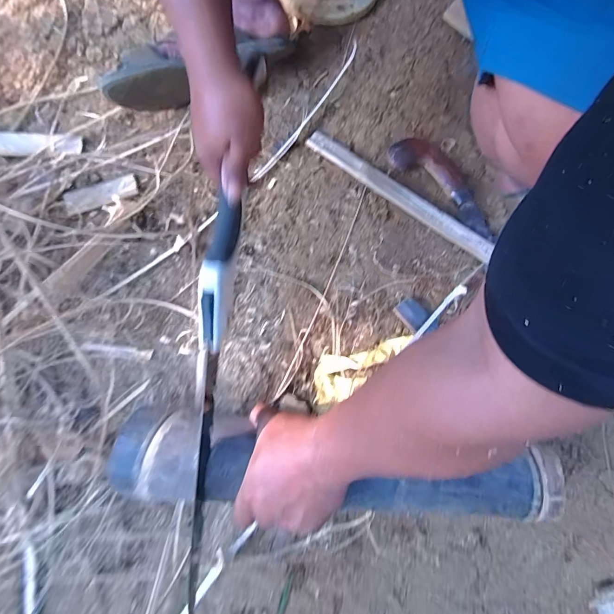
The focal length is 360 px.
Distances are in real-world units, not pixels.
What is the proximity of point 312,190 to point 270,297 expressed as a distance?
0.173 meters

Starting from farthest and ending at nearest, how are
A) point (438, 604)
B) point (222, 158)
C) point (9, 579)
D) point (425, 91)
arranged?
point (425, 91), point (9, 579), point (438, 604), point (222, 158)

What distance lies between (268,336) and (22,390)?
29.9 centimetres

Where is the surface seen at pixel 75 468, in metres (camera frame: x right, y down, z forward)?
(-0.262, 0.182, 0.466)

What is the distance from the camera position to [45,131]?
56.1 centimetres

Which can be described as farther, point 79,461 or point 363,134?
point 363,134

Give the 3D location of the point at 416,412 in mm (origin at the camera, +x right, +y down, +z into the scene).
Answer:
(64, 58, 200)

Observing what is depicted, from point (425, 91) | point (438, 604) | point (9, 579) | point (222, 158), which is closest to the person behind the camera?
point (222, 158)

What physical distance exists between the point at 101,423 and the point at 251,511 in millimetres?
243

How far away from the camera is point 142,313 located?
0.514 metres

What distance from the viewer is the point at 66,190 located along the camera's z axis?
541 mm

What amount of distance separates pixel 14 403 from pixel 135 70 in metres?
0.434

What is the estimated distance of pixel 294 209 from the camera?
521 mm

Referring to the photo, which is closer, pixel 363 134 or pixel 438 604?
pixel 438 604

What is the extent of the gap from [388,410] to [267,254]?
0.340m

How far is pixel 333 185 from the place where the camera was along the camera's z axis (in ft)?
1.720

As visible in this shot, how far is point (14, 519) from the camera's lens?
1.540 feet

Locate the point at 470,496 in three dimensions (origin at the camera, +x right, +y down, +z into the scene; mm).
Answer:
(170, 190, 362)

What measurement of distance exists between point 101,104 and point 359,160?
1.334 ft

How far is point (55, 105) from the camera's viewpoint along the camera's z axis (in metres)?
0.569

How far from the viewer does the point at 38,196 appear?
540 mm

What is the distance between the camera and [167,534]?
1.516 feet

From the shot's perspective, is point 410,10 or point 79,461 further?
point 410,10
